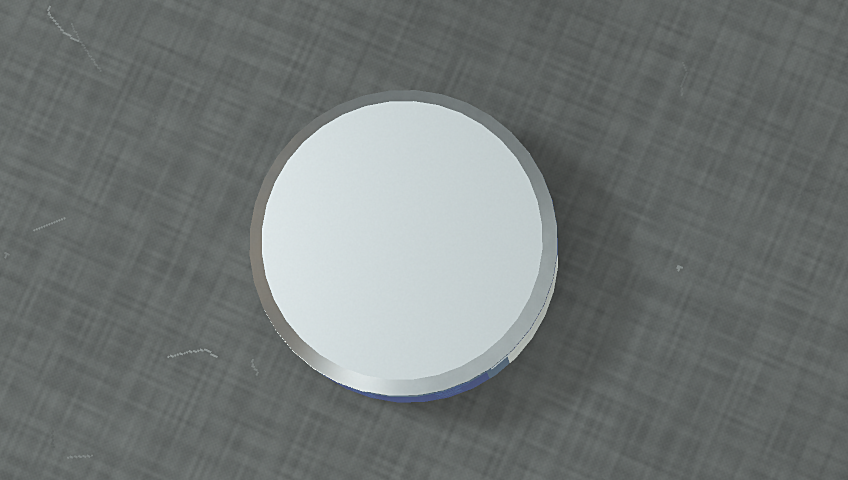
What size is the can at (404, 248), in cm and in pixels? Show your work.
True span ≈ 8.6 cm
Endpoints: (404, 90), (404, 401)
Span in pixels = 401 - 90 = 311 px
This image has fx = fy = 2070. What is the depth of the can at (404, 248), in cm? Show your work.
Depth = focal length * true span / span in pixels = 2070 * 8.6 / 311 = 57.2 cm
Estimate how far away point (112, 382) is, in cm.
60.1
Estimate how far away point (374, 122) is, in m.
0.57
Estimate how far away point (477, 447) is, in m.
0.59
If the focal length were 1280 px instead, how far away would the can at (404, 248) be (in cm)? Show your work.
Depth = focal length * true span / span in pixels = 1280 * 8.6 / 311 = 35.4 cm
